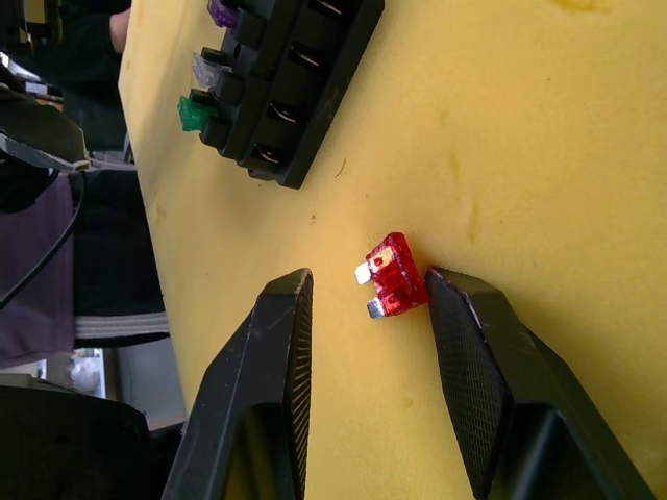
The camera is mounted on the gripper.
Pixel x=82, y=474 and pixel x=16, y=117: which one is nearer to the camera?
The closer one is pixel x=16, y=117.
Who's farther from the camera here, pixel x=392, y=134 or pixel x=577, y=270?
It's pixel x=392, y=134.
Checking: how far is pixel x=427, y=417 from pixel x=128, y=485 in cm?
24.2 centimeters or so.
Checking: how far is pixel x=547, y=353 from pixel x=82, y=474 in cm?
Roughly 28.4 centimeters.
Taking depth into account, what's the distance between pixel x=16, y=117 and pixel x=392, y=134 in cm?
I'd say 14.6 centimeters.
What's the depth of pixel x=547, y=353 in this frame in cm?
That's 6.5 centimeters.
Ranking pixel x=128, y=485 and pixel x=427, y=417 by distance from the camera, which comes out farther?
Pixel x=128, y=485, I'd say.
